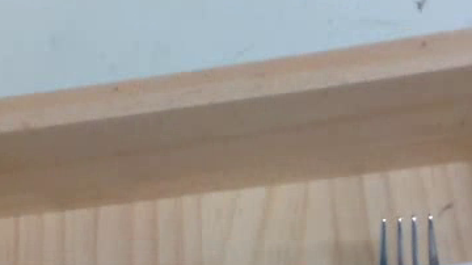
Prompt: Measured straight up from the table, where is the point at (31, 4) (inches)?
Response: 0.0

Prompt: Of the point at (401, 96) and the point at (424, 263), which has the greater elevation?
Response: point at (401, 96)

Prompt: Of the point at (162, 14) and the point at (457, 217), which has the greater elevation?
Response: point at (457, 217)

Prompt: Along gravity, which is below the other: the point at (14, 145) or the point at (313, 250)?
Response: point at (313, 250)

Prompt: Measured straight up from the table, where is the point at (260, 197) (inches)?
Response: 1.8

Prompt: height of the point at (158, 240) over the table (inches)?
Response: 1.8

